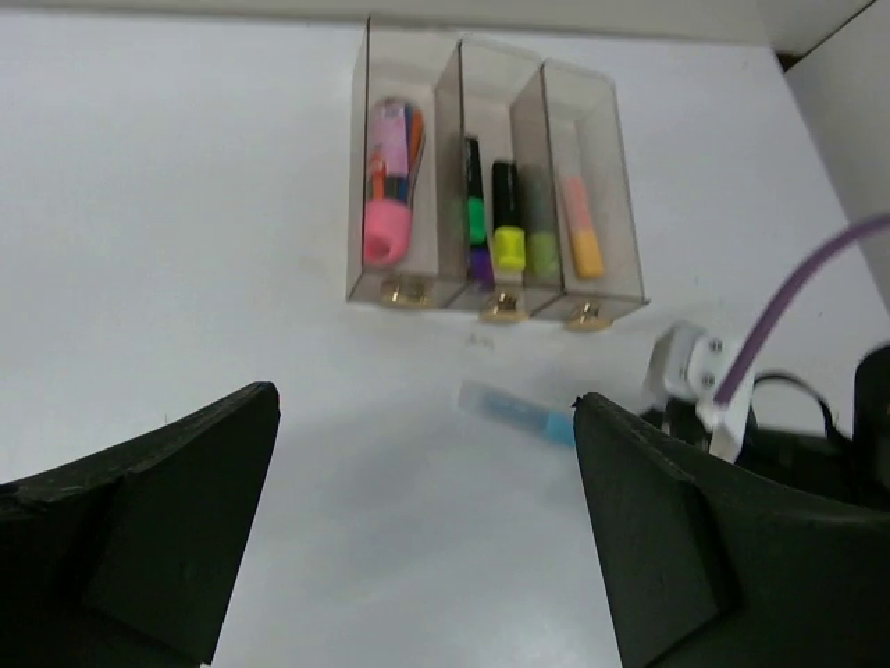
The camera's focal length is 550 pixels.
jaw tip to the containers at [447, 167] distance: 35.4 cm
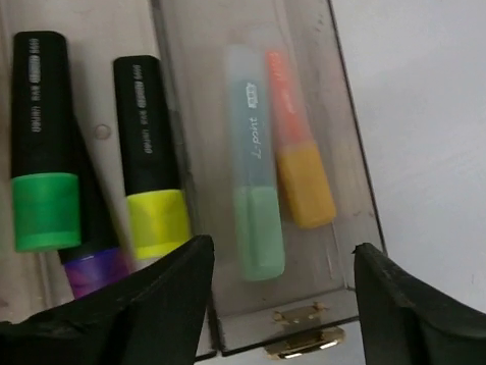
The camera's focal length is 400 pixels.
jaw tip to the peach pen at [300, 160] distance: 7.8 cm
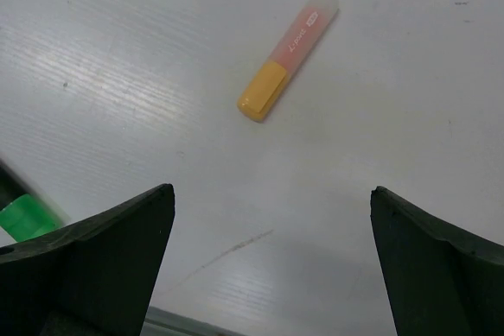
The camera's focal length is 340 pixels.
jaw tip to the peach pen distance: 14.9 cm
